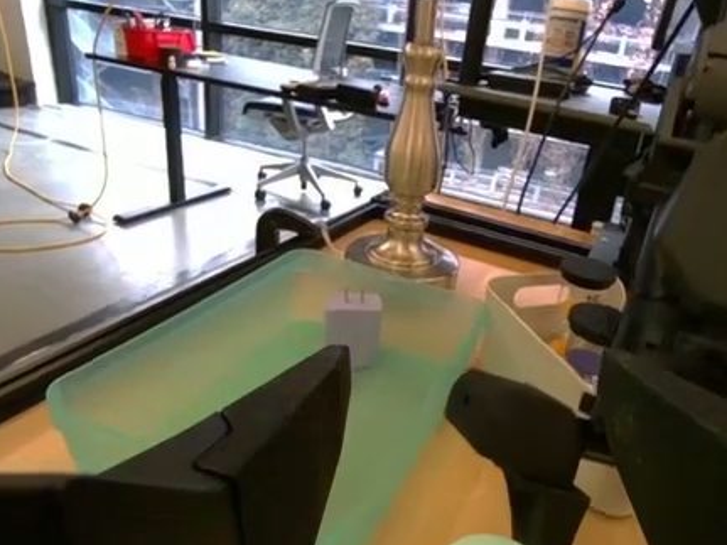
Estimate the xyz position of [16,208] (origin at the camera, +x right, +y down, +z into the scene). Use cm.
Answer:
(-169.8, -31.5, 286.4)

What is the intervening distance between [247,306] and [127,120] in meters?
4.347

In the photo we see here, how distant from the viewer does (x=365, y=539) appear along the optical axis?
1.021 feet

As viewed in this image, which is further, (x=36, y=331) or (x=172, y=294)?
(x=36, y=331)

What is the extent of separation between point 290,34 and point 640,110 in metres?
2.964

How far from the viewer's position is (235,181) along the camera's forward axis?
3.506 m

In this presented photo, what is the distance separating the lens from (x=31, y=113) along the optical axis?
14.225 feet

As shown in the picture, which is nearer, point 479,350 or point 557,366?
point 557,366

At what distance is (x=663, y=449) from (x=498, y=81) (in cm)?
120.6

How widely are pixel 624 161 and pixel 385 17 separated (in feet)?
8.786

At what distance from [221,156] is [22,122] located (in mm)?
1505

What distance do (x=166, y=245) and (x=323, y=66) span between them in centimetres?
131.5

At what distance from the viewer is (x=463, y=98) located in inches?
46.46

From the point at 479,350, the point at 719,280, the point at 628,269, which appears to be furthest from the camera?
the point at 628,269

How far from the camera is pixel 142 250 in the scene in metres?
2.576

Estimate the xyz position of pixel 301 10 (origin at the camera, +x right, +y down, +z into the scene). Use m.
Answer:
(-0.384, -1.646, 3.491)

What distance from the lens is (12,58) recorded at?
4.349 metres

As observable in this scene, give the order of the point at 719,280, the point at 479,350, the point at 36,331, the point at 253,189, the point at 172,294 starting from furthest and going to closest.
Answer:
the point at 253,189, the point at 36,331, the point at 172,294, the point at 479,350, the point at 719,280

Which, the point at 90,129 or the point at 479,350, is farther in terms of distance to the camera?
the point at 90,129

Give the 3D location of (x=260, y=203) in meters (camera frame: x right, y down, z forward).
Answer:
(-0.588, -0.402, 3.259)

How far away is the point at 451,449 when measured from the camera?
0.382 meters

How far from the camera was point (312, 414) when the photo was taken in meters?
0.083

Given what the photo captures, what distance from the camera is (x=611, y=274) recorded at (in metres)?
0.428
